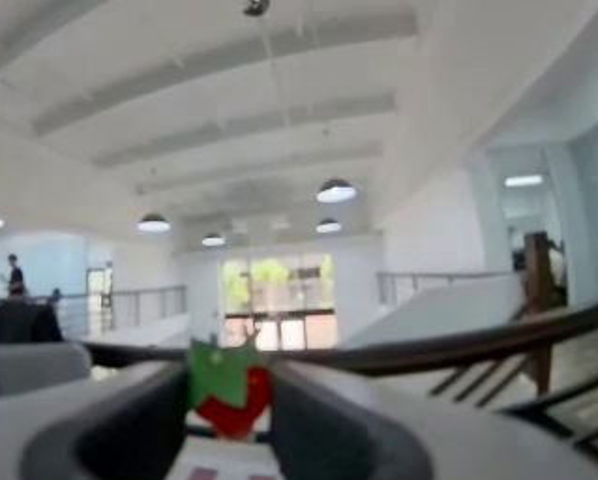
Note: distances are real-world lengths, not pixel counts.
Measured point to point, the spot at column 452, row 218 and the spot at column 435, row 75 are 1.79 m apart.
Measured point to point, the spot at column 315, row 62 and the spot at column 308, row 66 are 0.11 m apart.
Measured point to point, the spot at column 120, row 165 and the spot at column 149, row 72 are 2.32 m apart.
